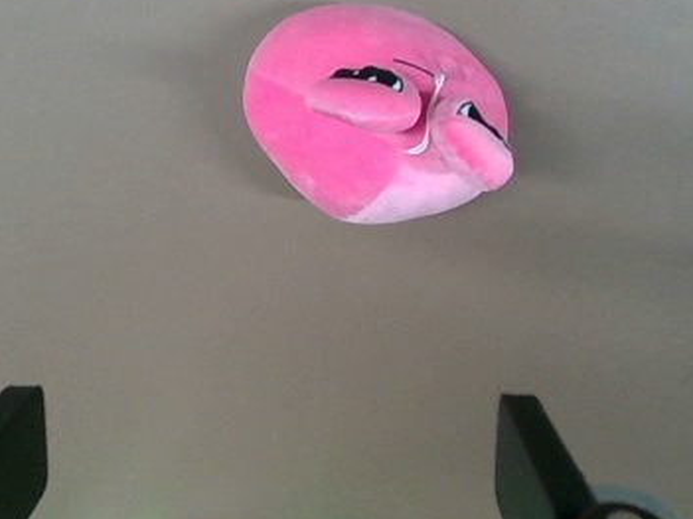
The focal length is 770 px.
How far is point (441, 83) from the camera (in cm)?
47.8
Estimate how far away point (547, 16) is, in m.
0.59
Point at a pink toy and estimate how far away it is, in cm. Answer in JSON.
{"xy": [374, 109], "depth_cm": 41.8}
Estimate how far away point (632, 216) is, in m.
0.63
